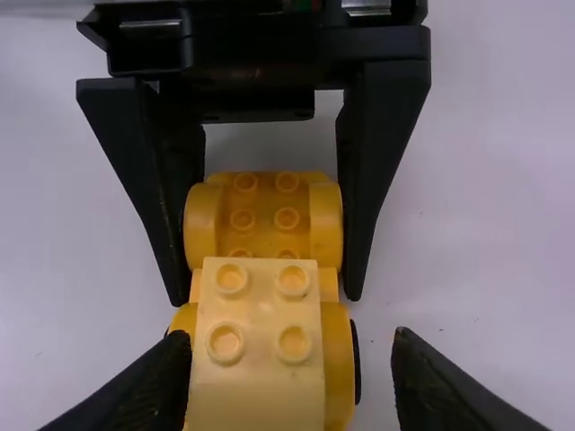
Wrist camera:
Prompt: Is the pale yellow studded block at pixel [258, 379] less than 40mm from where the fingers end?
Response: yes

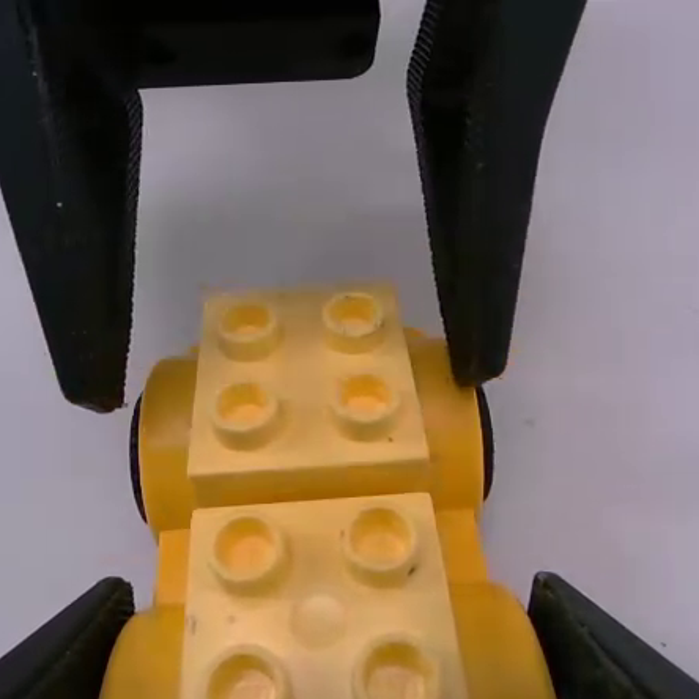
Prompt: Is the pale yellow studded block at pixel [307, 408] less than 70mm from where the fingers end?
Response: yes

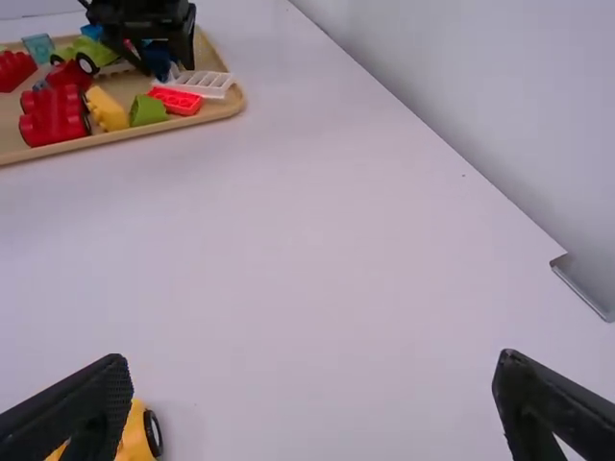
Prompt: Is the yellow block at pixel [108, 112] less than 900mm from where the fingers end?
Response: yes

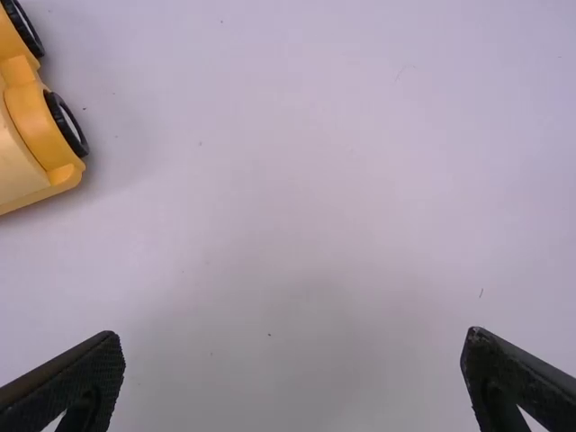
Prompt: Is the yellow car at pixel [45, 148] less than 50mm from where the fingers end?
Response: no

